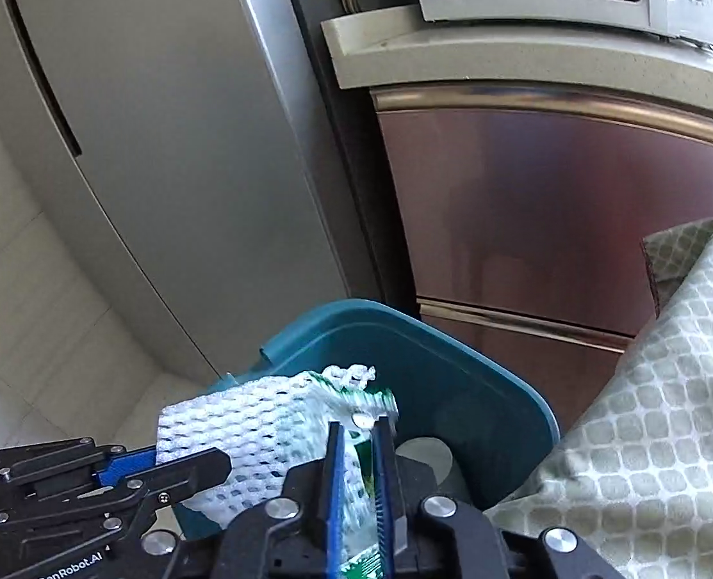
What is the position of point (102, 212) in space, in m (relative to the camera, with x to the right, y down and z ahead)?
(-0.512, -0.173, 0.672)

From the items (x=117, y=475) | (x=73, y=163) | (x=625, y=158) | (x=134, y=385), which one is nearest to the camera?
(x=117, y=475)

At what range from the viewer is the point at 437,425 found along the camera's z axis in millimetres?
281

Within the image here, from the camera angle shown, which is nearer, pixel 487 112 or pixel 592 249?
pixel 487 112

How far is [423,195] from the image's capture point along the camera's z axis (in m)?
0.475

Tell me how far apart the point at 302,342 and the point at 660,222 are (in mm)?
389

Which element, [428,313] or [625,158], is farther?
[428,313]

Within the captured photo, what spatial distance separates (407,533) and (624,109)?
0.397 meters

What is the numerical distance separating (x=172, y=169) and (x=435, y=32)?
396 millimetres

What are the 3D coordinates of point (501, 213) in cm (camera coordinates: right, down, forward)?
(17.0, -9.3, 43.7)

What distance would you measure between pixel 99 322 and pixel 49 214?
399 millimetres

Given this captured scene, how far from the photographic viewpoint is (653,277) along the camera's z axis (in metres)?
0.228

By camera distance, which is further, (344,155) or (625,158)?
(344,155)

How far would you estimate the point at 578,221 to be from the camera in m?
0.389

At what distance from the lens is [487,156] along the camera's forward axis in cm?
39.6

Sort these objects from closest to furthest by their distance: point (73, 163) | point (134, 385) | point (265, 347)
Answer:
point (265, 347) < point (73, 163) < point (134, 385)

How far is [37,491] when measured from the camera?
0.113 meters

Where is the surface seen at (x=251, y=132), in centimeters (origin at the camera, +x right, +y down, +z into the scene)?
(-11.3, -17.5, 39.8)

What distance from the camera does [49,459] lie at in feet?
0.420

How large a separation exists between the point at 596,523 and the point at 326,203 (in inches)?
16.27

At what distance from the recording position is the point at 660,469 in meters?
0.094

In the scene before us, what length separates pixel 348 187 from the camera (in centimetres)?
48.1

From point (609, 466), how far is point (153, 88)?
0.544 meters
